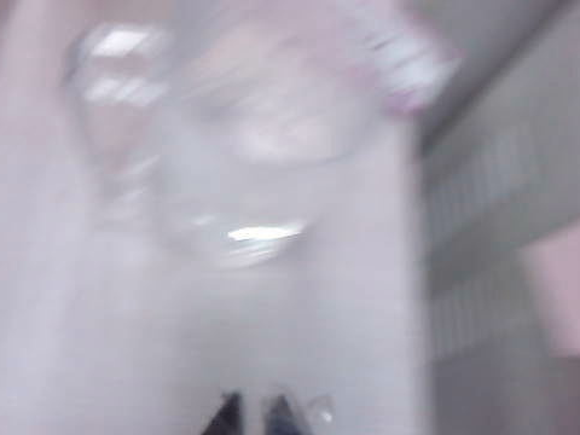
Operator: please estimate depth for the surface at [322, 228]
(Unit: millimeters) Digits only.
Robot: 260
Operator: does the surface at [573, 208] sit further than 460 mm away from the lens
Robot: No.
Operator: Need to know if the surface at [1, 370] is further from the camera than the surface at [123, 6].
Robot: No.
Operator: Estimate how far from the lens the surface at [139, 23] is. (Unit: millimeters) Digits only.
Robot: 277
Operator: does the surface at [32, 365] sit further than 400 mm away from the lens
Robot: No.
Operator: What's the range from the camera to the surface at [578, 367]? (Unit: millimeters) Digits only.
Robot: 304
